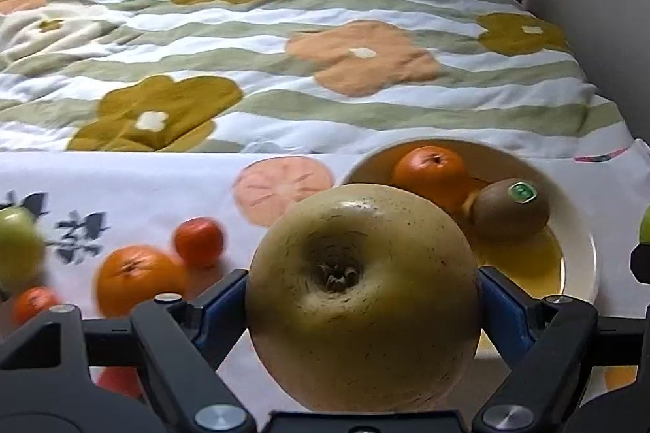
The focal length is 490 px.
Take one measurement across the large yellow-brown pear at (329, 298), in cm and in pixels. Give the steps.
True size ≈ 6.0 cm
Endpoints: (245, 298), (479, 298)
Apparent size = 479 - 245 = 234 px
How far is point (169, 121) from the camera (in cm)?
72.7
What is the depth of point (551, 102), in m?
0.834
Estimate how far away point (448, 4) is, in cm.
113.3
